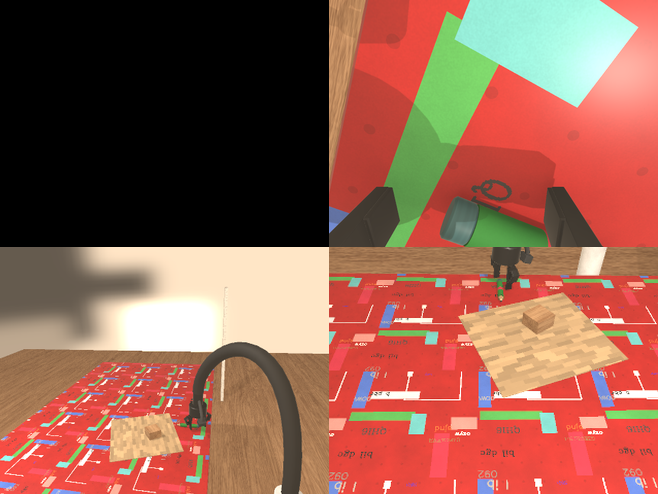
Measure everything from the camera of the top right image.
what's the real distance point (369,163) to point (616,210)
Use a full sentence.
A string stretched from point (369,163) to point (616,210) would measure 114 mm.
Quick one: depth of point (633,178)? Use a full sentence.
Point (633,178) is at a depth of 80 mm.
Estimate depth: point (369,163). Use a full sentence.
From the look of it, point (369,163) is 80 mm from the camera.
